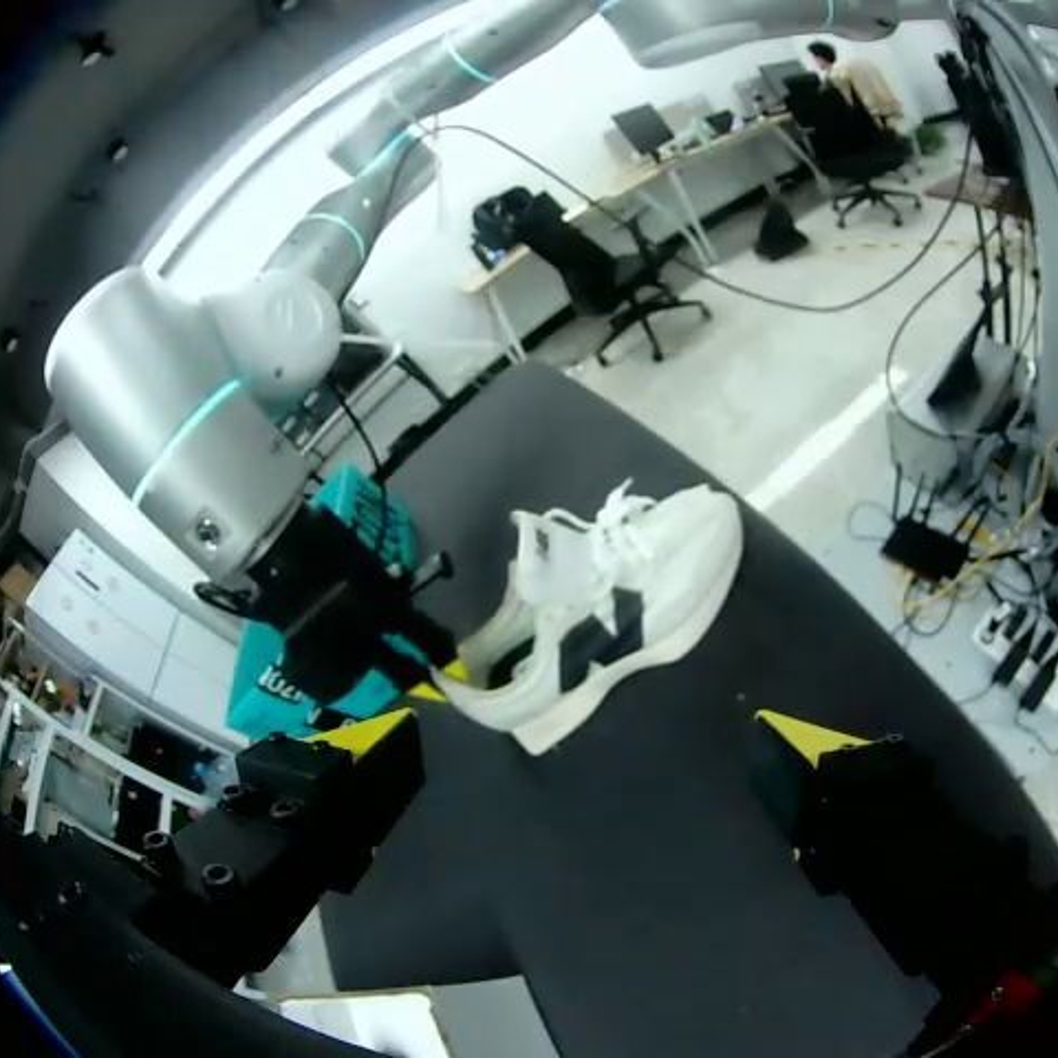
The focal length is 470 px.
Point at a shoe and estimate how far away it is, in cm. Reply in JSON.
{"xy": [613, 596], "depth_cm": 35.7}
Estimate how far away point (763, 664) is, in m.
0.329
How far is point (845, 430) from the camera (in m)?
1.331
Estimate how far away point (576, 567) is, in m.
0.343
